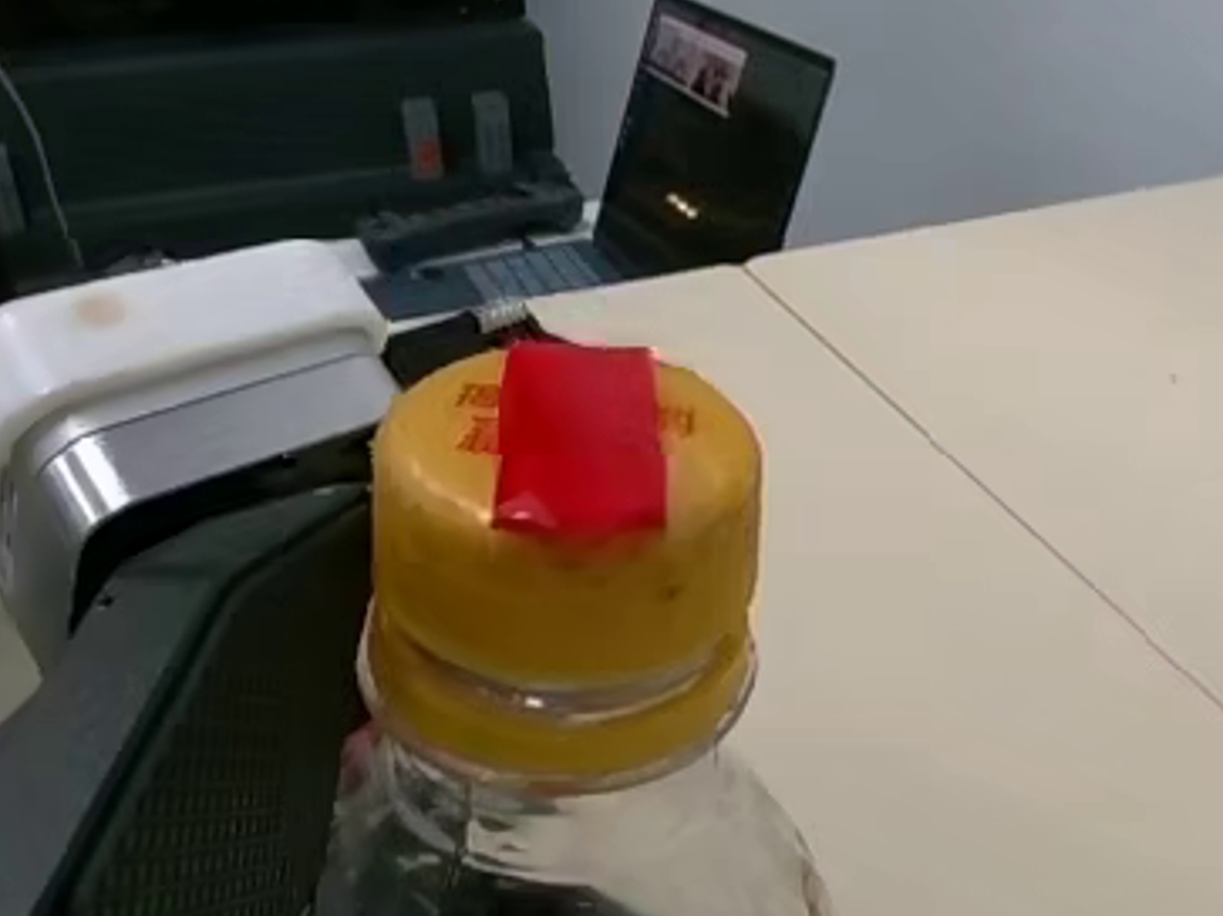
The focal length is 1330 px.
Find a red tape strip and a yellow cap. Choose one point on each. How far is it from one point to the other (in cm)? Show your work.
Red tape strip: at (584, 469), depth ≈ 8.4 cm
Yellow cap: at (621, 628), depth ≈ 8.3 cm
Gap across the image ≈ 1.0 cm
Depth gap = 8.4 - 8.3 = 0.1 cm
Straight-line distance = √(gap across the image² + depth gap²) = √(1.0² + 0.1²) = 1.0 cm
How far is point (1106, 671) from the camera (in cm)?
38.1
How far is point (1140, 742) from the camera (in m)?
0.35
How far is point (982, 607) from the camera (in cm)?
41.1
